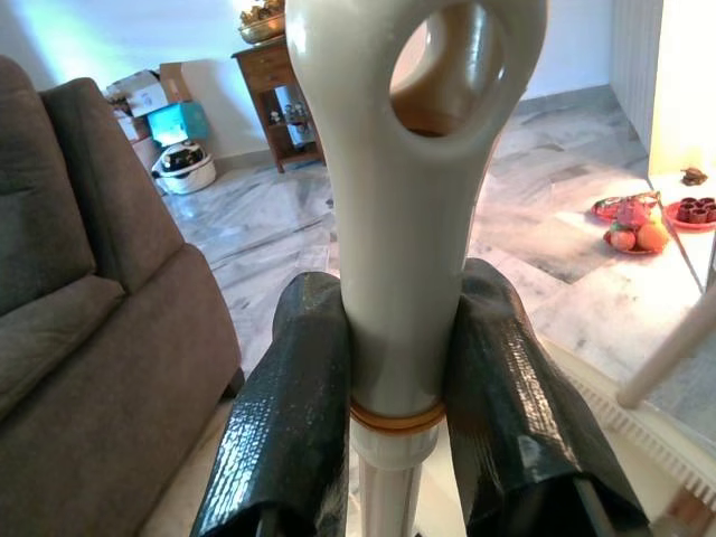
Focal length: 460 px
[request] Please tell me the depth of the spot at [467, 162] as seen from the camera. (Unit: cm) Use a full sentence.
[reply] Along the camera's viewing axis, the spot at [467, 162] is 6.5 cm out.
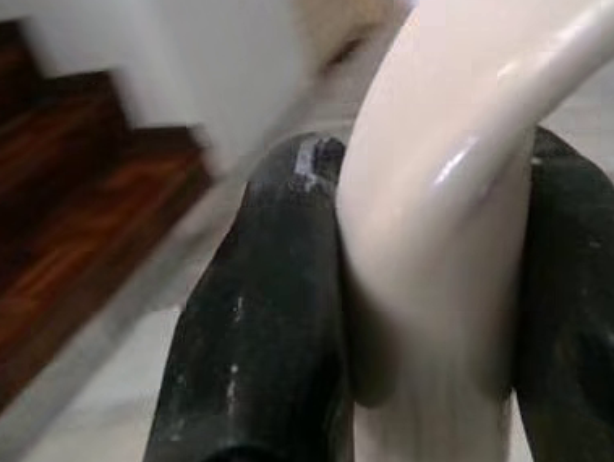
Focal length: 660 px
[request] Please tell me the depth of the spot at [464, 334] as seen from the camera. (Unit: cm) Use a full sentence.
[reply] Along the camera's viewing axis, the spot at [464, 334] is 6.7 cm out.
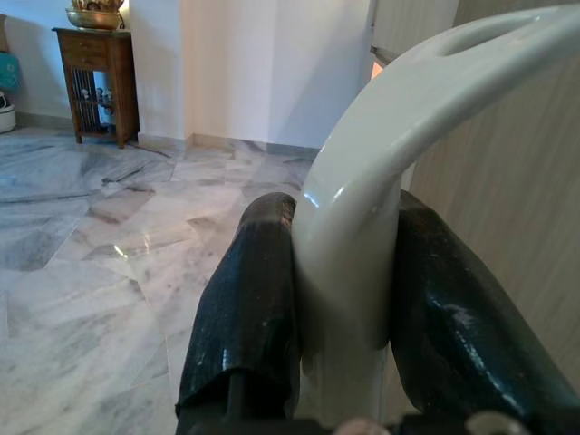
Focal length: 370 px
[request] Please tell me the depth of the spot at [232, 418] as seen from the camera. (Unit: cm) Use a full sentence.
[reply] Along the camera's viewing axis, the spot at [232, 418] is 7.8 cm out.
